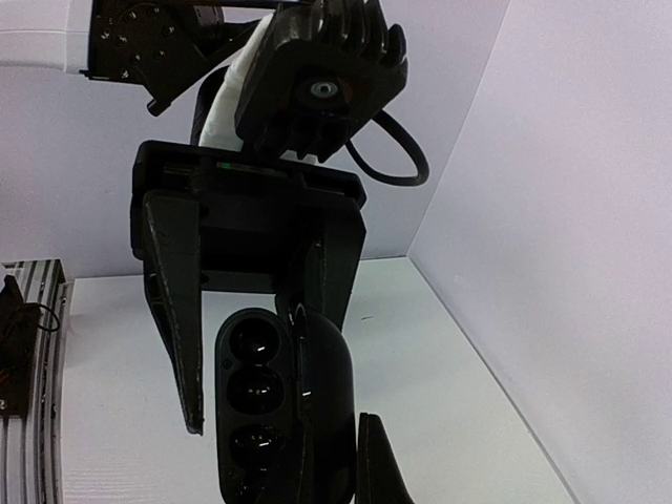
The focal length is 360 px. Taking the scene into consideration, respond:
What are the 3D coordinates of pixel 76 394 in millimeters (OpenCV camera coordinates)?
(-347, 195, 387)

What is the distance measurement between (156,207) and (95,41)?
0.120m

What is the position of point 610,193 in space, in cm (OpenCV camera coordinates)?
(40.5, -8.5, 40.6)

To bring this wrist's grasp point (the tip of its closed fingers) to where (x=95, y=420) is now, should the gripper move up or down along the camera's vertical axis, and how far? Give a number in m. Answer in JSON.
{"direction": "down", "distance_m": 0.168}

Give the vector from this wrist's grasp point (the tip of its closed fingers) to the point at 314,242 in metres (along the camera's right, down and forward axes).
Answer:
(-0.005, -0.056, 0.052)

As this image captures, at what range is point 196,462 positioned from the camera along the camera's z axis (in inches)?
14.80

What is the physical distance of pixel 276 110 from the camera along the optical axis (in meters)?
0.101

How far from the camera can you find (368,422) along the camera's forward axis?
0.289ft

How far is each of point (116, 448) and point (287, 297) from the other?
1.264 ft

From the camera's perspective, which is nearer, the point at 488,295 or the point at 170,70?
the point at 170,70

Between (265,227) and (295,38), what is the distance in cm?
8.6

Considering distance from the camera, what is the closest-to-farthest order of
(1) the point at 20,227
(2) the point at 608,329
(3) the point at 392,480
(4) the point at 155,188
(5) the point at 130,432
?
(3) the point at 392,480, (4) the point at 155,188, (5) the point at 130,432, (2) the point at 608,329, (1) the point at 20,227

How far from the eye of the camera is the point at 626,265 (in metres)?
0.390

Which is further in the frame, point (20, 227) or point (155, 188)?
point (20, 227)

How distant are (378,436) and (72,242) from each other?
627 mm

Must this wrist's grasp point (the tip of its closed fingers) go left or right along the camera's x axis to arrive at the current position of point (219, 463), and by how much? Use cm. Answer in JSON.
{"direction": "left", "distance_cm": 3.1}

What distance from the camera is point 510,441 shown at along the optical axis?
495mm

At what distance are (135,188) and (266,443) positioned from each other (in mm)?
105

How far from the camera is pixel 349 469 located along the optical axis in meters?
0.081

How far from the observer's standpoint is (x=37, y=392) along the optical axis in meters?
0.360

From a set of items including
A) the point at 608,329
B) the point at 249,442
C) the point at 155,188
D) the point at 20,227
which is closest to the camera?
the point at 249,442

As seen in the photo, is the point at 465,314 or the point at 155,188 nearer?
the point at 155,188

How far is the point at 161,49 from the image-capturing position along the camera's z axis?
0.499ft

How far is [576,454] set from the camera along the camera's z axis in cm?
44.4

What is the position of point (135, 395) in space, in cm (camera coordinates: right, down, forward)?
(-26.3, 19.5, 41.9)

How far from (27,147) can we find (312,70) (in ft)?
1.789

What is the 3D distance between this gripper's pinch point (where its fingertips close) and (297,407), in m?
0.012
